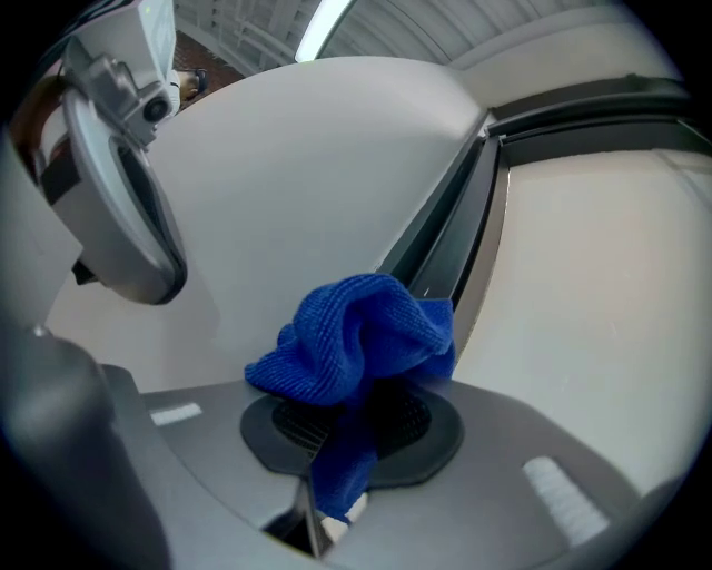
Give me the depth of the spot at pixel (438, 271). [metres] 0.133 m
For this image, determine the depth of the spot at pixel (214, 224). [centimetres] 11.9 cm
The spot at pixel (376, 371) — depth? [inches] 3.0 in
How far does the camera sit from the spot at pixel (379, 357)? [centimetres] 7.6 cm
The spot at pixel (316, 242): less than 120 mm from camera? no
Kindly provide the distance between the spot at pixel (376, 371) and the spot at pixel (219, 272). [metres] 0.150 m
